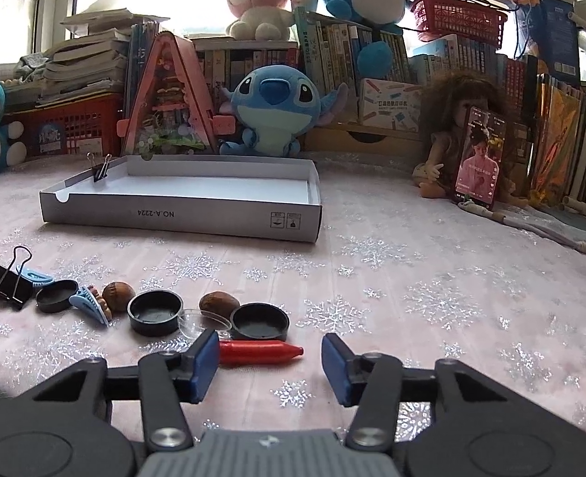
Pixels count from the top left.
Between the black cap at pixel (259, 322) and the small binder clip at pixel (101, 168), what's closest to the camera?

the black cap

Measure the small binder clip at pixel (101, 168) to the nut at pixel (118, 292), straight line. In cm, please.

30.6 cm

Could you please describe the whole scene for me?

A black gripper reaches over a pale tabletop with a snowflake pattern, with a red object between its fingers and small items such as dark round caps, brown nut-like objects and clips nearby. A shallow white box lies behind them. At the back are a blue Stitch plush, a doll with bushy hair, red baskets and many books.

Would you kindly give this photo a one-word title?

Tabletop

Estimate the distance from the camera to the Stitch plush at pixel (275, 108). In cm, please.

51.6 cm

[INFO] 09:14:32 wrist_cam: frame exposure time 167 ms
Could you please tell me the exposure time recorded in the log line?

167 ms

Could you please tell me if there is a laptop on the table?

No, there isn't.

